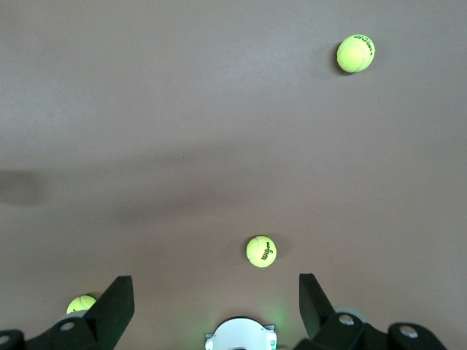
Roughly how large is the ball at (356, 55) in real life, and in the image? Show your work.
Actual size ≈ 6.5 cm
Edge pixels: (356, 34), (356, 71)
Apparent size = 71 - 34 = 37 px
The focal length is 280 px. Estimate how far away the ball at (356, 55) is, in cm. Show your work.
Depth = focal length × actual size / apparent size = 280 × 6.5 / 37 = 49.2 cm
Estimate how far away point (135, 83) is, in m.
0.576
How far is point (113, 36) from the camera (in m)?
0.551
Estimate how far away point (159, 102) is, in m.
0.586
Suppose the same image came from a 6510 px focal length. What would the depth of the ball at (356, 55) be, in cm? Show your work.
Depth = focal length × actual size / apparent size = 6510 × 6.5 / 37 = 1143.6 cm
